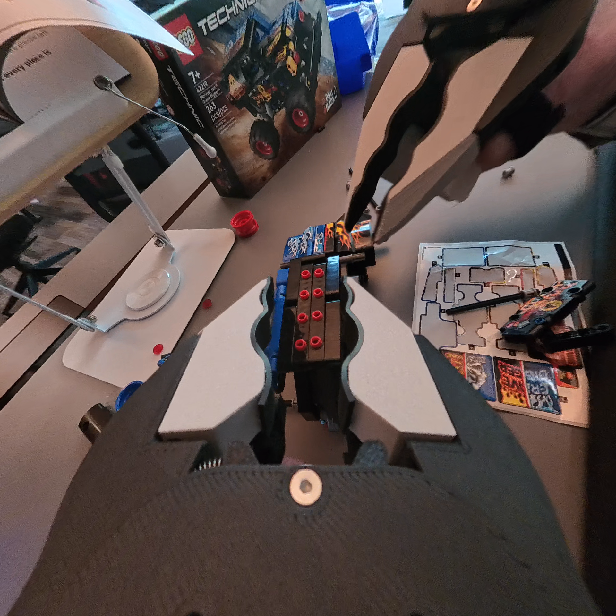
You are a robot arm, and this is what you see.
Query: How far is the stickered panel seen at (546, 310) from where the picture was taken (m)?
Result: 0.169 meters
Query: How far is the lego model seen at (310, 313) from where the picture was taken (m)?
Result: 0.139 meters
Query: How far is the spot at pixel (398, 67) from where the picture was taken (m)?
Result: 0.146 meters
